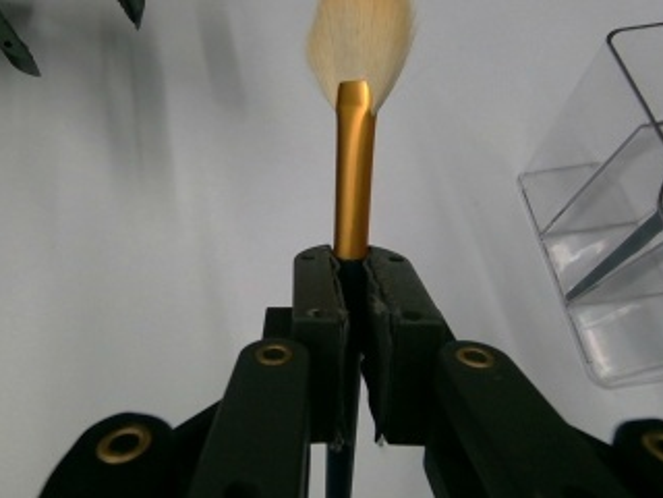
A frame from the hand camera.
- Of the two, the spot at column 376, row 349 and the spot at column 299, row 133, which one is farther back?
- the spot at column 299, row 133
- Work out how much farther the spot at column 519, row 194 lies from the camera than the spot at column 489, row 391 does. Report lengths in millimetres.
- approximately 213 mm
- Using depth, how far is the spot at column 179, row 146 from the spot at column 519, row 194? Report lengths in millimetres.
- approximately 217 mm
- For this image, determine the depth of the spot at column 179, row 378. Report lengths in millimetres.
- approximately 232 mm
- How far away does the spot at column 179, row 146 sit from the point where this was shot? Report lengths in millimetres.
- approximately 296 mm
